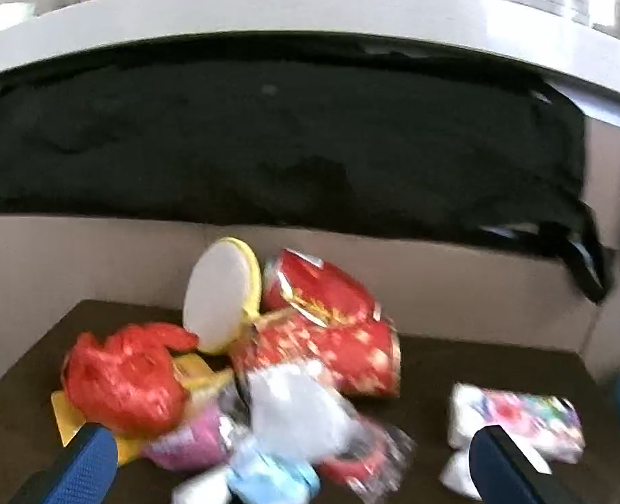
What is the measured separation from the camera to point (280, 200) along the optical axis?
379 millimetres

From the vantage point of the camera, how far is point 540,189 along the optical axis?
34.8 centimetres

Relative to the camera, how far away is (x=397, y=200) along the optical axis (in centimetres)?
37.0

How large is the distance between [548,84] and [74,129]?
469 mm

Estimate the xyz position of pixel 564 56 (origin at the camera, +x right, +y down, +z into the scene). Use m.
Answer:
(0.222, -0.178, 0.290)

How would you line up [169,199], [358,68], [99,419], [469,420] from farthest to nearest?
1. [169,199]
2. [358,68]
3. [469,420]
4. [99,419]

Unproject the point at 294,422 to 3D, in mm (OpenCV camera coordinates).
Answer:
(-9, 102, 237)

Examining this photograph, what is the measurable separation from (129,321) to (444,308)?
0.332 meters

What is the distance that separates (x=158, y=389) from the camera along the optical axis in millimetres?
246

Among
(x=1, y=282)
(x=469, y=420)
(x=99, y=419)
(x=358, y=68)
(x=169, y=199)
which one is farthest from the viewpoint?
(x=1, y=282)

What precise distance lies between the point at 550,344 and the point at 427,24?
0.356m

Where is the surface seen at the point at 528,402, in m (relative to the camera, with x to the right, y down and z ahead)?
(0.178, 0.116, 0.288)

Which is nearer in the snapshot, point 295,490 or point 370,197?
point 295,490

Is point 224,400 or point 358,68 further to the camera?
point 358,68

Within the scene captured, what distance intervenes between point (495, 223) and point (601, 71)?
0.188 meters

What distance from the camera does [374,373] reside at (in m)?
0.298

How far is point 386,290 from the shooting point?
416mm

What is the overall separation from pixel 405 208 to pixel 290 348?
0.541ft

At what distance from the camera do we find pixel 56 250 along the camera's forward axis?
1.473ft

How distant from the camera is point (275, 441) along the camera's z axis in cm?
23.2

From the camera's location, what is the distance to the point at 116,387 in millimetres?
232

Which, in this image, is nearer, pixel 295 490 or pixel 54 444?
pixel 295 490

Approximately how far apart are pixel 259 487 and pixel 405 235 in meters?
0.266
